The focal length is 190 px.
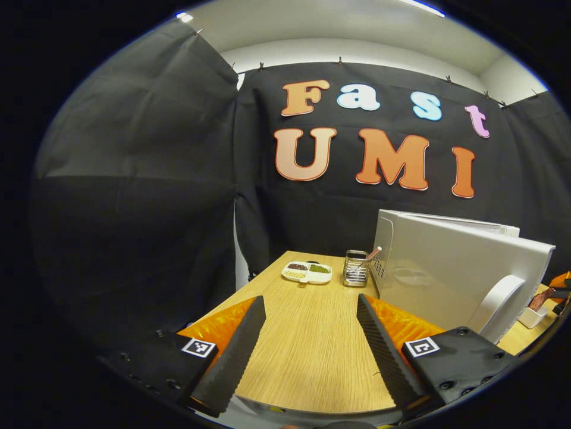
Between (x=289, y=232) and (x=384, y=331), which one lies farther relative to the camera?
(x=289, y=232)

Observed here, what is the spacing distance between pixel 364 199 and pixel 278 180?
45.1 centimetres

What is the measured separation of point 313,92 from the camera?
35.07 inches

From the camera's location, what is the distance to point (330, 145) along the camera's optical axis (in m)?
0.863

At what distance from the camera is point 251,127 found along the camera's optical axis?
1.065 m

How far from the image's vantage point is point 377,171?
2.590 ft

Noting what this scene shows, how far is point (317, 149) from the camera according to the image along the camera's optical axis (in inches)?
35.10

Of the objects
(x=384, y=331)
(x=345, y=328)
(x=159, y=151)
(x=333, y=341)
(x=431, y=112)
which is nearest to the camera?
(x=384, y=331)

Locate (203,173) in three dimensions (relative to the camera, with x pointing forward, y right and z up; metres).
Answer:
(0.833, -0.397, 0.219)

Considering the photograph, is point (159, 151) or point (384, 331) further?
point (159, 151)

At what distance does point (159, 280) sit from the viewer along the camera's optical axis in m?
0.580

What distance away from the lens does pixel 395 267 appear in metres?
0.366

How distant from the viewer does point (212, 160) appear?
2.933ft

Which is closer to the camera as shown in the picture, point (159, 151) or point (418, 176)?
point (159, 151)

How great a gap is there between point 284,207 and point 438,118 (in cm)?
104.1

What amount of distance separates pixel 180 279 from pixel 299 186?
0.753 meters

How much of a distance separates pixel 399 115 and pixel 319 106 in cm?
43.9

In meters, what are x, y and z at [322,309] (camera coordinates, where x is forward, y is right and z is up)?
(0.372, 0.076, -0.241)

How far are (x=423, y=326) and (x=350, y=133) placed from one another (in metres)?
0.949

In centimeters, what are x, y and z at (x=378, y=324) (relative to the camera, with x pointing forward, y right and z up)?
(8.9, 5.5, -7.8)

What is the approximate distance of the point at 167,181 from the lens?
0.626m

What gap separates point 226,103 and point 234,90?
19.0 centimetres

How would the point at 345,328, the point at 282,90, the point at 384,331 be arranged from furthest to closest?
the point at 282,90
the point at 345,328
the point at 384,331
